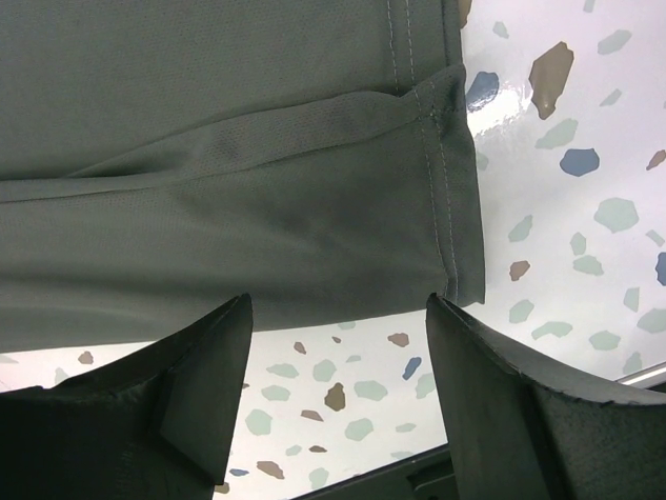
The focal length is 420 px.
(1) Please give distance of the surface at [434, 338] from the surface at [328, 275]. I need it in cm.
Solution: 7.0
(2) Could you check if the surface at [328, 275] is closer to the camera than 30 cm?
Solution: yep
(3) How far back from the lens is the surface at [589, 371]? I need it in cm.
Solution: 21.3
